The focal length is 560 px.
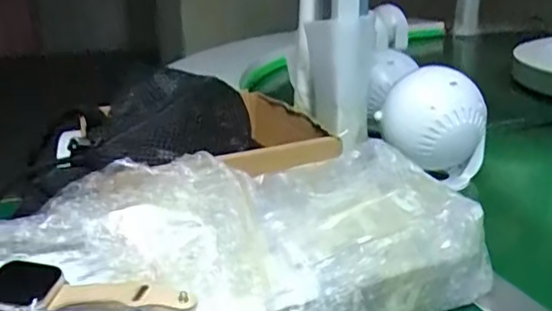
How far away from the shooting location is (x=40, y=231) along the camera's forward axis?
36.8 cm

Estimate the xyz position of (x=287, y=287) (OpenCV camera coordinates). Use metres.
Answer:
(0.007, 0.081, 0.345)

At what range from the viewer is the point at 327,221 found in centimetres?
39.4

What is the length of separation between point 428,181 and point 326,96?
184mm

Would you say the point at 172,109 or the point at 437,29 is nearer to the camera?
the point at 172,109

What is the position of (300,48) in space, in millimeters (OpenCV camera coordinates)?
(26, -111, 580)

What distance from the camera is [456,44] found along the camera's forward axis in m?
2.015

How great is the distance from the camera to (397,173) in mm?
421

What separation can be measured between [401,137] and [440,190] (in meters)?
0.186

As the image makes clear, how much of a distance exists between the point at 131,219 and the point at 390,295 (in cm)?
17.2

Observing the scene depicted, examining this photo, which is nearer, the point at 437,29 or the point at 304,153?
the point at 304,153

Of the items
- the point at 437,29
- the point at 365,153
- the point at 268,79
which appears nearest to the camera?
the point at 365,153

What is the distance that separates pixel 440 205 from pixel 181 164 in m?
0.181

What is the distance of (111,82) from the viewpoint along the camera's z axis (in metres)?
0.368

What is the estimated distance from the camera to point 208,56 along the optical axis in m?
1.399

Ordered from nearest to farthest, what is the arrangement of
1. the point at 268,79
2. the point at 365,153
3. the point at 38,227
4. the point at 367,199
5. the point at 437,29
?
1. the point at 38,227
2. the point at 367,199
3. the point at 365,153
4. the point at 268,79
5. the point at 437,29

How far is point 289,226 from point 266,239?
0.027m

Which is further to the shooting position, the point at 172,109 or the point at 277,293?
the point at 172,109

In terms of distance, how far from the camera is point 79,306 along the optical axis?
1.065 ft

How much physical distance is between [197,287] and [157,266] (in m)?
0.032

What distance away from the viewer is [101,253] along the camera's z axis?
0.362 meters

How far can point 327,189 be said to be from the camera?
42.2 cm

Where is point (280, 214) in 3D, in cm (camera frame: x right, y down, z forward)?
(0.3, 4.2, 40.3)
